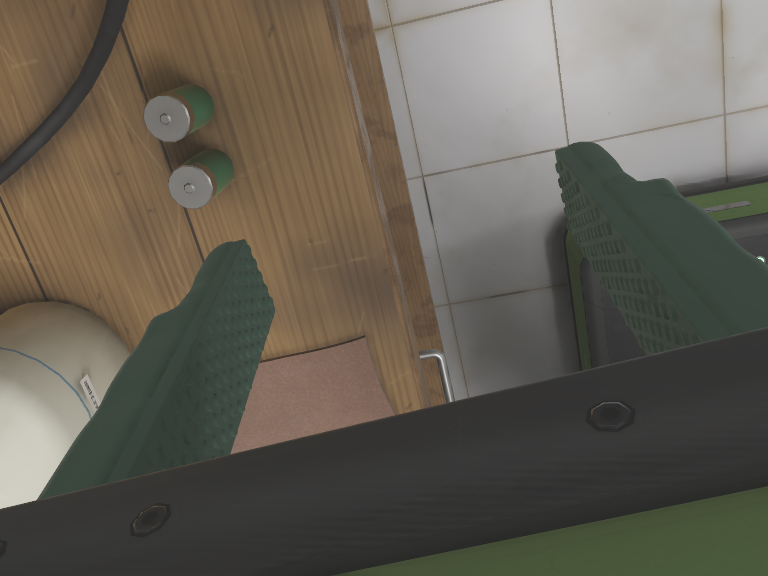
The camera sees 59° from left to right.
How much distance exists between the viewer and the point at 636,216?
12.6 centimetres

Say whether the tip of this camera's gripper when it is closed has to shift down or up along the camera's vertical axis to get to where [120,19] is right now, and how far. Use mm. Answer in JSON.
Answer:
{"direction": "up", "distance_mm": 152}

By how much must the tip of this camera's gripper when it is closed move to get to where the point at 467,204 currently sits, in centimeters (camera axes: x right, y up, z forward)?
(17.0, 16.2, 123.4)

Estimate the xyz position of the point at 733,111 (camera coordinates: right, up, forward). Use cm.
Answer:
(67.9, 34.3, 130.5)

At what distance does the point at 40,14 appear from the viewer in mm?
500

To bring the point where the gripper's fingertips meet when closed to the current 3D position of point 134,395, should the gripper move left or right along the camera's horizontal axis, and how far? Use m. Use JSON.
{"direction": "left", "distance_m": 0.052}

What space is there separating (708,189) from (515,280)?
42.1cm

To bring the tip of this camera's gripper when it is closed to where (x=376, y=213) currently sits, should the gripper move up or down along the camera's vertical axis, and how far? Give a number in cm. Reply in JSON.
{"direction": "up", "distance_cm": 4.6}

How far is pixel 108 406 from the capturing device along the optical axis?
12.3 centimetres

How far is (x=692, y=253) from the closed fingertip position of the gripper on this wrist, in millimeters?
88

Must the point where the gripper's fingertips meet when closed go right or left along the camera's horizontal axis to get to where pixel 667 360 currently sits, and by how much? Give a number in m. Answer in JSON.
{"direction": "right", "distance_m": 0.024}

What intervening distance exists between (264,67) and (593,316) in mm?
875

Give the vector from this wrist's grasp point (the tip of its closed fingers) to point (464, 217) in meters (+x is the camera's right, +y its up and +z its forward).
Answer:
(0.165, 0.135, 1.246)

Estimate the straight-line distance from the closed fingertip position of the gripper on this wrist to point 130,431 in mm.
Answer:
96

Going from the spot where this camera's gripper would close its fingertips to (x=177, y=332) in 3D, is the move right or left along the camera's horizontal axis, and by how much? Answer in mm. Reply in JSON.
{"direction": "left", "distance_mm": 50}

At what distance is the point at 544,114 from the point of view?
1334 millimetres

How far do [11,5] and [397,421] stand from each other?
0.554m

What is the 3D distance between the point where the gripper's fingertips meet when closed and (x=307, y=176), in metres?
0.364

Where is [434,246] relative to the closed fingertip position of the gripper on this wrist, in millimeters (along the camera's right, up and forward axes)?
(104, 76, 1277)

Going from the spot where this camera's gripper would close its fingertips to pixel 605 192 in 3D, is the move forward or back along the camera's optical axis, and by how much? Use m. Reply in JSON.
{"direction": "back", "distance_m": 0.044}
